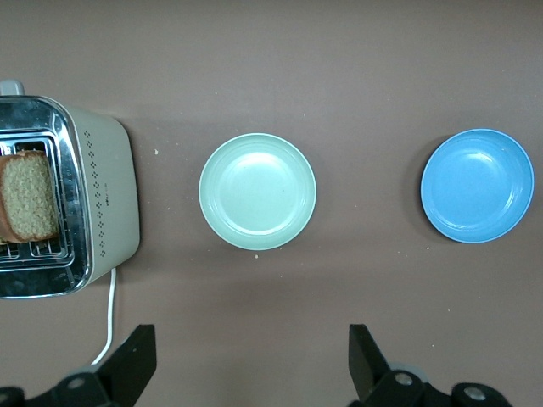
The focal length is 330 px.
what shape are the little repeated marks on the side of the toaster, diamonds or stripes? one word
diamonds
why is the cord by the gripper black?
the cord isn't black, it's white.
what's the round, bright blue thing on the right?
a blue plate
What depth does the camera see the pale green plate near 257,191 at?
Roughly 57.1 cm from the viewpoint.
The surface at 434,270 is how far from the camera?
I'd say 60.0 cm.
